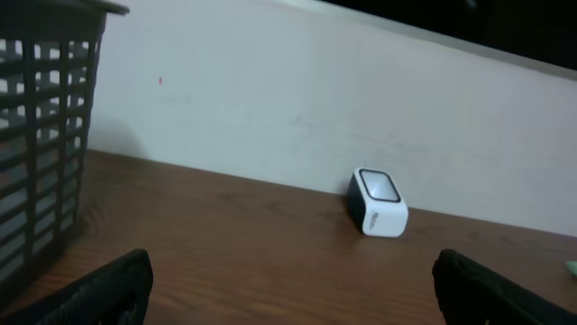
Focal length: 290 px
Where along the depth axis is the spot at pixel column 226, row 277, counting from the camera in centimetres? Digits only.
37
From the camera's point of view, is the spot at pixel column 264, row 208 or the spot at pixel column 171, row 238 farther away?
spot at pixel column 264, row 208
Tell me the distance from the viewpoint to the spot at pixel column 25, row 135. [centimetres] Digits only.
22
Estimate the camera's range to the spot at pixel column 222, row 128. [centimetres] Digits only.
60
Quick check: how far is the spot at pixel column 171, row 238 from the spot at pixel column 282, row 41 in centimetres? Digits only.
39
distance camera the spot at pixel column 317, row 40
[centimetres] Digits only.
55
What depth would a depth sensor at the camera report for the spot at pixel column 282, row 41 in centimetres? Digits only.
54
